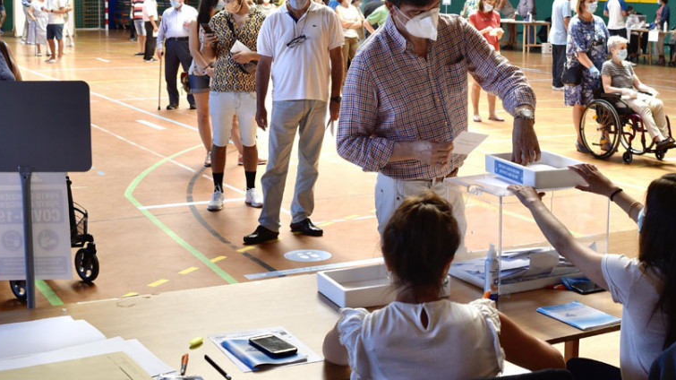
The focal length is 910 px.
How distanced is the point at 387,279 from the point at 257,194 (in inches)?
186

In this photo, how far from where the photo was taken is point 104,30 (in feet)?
104

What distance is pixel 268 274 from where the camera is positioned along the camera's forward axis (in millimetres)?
5899

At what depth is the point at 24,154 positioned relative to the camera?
3.69 m

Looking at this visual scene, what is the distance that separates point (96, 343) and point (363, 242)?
161 inches

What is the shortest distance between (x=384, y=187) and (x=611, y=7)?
17.7m

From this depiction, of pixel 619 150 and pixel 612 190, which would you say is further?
pixel 619 150

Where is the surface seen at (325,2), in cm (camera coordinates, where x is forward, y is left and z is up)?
(2552, 35, 530)

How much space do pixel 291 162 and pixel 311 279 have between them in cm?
650

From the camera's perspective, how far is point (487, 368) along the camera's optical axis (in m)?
2.34

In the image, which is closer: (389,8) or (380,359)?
(380,359)

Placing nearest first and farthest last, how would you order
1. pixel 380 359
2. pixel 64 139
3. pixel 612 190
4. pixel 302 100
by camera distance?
pixel 380 359 < pixel 612 190 < pixel 64 139 < pixel 302 100

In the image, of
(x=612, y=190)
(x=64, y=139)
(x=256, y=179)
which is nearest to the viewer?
(x=612, y=190)

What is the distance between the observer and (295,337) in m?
2.80

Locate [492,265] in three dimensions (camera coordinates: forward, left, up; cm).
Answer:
(311, -53, -26)

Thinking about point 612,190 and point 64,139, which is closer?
point 612,190

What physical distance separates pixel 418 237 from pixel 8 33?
29129mm

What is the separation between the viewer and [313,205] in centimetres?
702

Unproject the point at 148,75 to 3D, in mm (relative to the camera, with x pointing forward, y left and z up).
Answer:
(17686, 3716, 2235)

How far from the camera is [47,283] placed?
582cm

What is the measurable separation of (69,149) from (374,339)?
1896mm

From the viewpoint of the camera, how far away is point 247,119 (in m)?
7.12

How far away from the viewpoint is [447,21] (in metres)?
3.65
